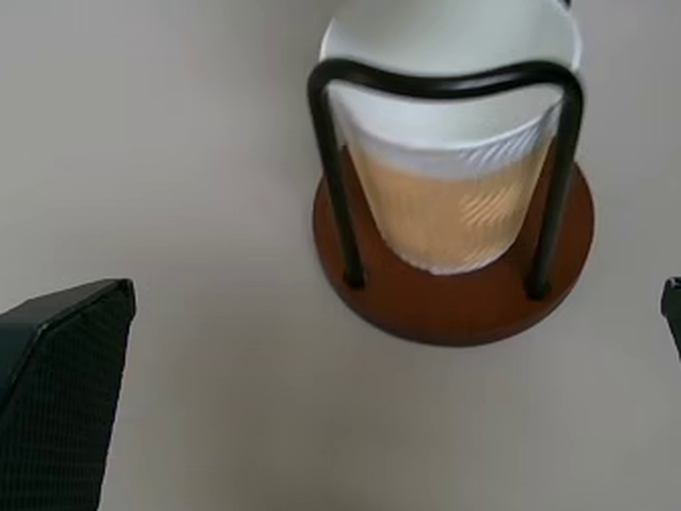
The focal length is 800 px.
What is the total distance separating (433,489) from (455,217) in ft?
0.293

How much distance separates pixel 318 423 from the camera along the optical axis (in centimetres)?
27.1

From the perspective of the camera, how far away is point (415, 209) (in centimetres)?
23.9

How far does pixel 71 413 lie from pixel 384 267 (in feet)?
0.694

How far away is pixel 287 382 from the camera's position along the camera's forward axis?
0.917ft

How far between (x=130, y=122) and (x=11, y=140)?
55 mm

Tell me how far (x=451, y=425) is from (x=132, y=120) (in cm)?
19.0

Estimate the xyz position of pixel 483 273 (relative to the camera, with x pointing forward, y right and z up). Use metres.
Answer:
(0.282, 0.050, -0.006)

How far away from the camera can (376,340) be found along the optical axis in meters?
0.283

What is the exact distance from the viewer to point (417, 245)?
0.266 meters

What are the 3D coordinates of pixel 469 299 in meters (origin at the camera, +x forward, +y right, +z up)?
(0.279, 0.045, -0.015)

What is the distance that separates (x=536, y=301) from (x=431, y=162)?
0.087 m

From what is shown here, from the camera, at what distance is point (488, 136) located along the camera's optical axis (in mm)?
204

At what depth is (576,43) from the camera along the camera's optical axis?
212 millimetres

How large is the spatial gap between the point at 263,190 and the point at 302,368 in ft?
0.256

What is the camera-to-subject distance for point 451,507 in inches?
10.05

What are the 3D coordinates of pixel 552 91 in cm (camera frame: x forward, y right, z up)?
(20.1, 5.3, 4.1)

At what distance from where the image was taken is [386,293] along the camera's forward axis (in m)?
0.283
